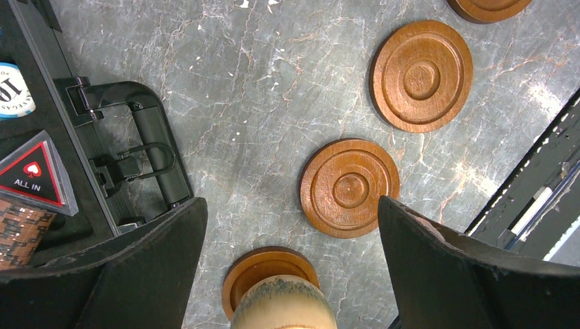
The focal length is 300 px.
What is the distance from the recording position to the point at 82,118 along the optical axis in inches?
8.96

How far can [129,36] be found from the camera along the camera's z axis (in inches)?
10.29

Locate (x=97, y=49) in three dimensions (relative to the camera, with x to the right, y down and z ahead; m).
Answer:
(-0.168, -0.101, 0.260)

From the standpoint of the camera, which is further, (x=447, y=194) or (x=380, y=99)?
(x=447, y=194)

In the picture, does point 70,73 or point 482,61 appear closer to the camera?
point 70,73

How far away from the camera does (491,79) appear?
31.6 centimetres

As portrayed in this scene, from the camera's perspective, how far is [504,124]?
0.33m

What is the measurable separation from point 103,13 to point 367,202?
305 mm

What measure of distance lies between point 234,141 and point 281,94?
0.07m

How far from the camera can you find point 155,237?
3.74 inches

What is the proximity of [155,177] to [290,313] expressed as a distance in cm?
17.8

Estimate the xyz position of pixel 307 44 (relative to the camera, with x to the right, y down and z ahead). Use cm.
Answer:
(1.7, -11.4, 28.3)

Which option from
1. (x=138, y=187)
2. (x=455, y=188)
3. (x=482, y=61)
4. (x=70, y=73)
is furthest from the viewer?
(x=455, y=188)

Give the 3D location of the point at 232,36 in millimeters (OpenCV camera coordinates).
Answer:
(-53, -117, 273)

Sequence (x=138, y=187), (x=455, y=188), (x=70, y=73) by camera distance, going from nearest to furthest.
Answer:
1. (x=70, y=73)
2. (x=138, y=187)
3. (x=455, y=188)

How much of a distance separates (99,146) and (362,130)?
0.25 m

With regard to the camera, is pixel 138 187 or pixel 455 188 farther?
pixel 455 188

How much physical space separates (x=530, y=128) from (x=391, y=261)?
0.33 m

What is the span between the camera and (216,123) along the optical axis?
0.29 meters

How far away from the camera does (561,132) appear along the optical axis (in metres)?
0.34

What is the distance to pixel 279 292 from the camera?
0.27 metres

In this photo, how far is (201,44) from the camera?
271mm

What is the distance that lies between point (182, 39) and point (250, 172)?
13.8 cm
